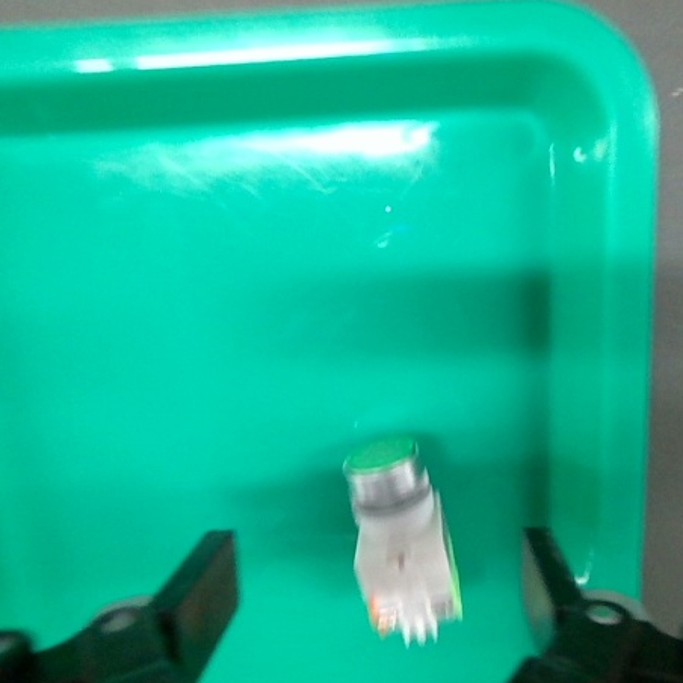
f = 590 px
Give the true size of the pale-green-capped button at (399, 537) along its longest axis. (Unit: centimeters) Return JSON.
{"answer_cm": 6.7}

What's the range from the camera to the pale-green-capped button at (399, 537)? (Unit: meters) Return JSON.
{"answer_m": 0.190}

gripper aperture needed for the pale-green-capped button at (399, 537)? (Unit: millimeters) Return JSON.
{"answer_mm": 31}

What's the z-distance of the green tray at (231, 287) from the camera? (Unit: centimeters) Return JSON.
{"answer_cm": 20.1}

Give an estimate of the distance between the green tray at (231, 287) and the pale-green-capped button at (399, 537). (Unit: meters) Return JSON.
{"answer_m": 0.101}

